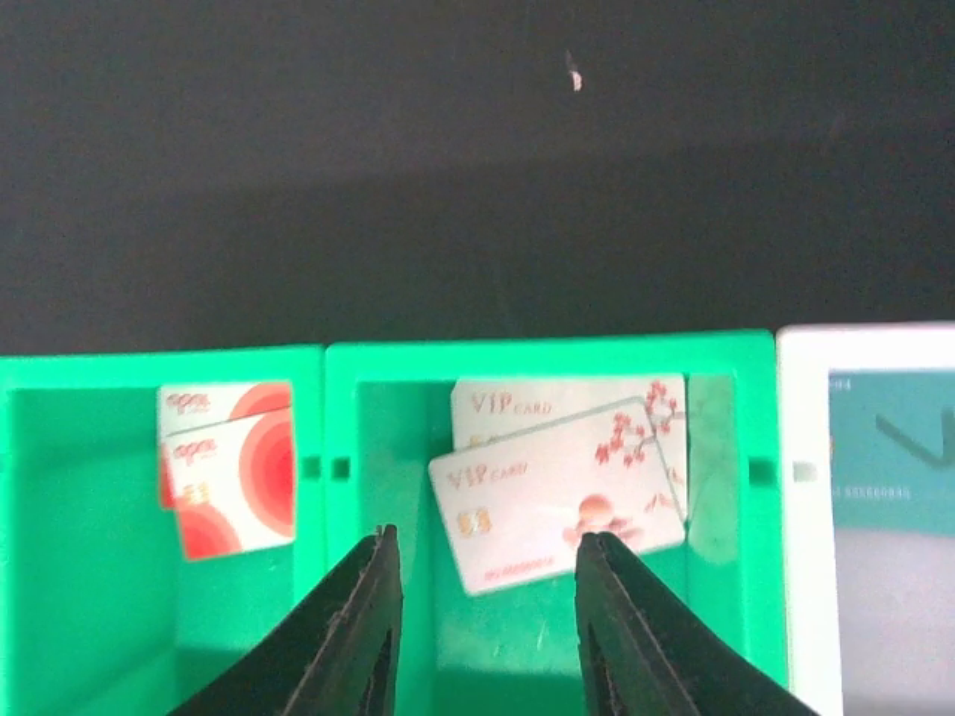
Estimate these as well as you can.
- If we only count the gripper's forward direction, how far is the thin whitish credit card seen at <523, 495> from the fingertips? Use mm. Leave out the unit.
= 110
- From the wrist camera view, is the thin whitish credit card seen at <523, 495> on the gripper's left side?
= no
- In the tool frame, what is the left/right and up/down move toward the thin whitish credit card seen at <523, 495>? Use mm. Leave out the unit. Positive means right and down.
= [15, 75]
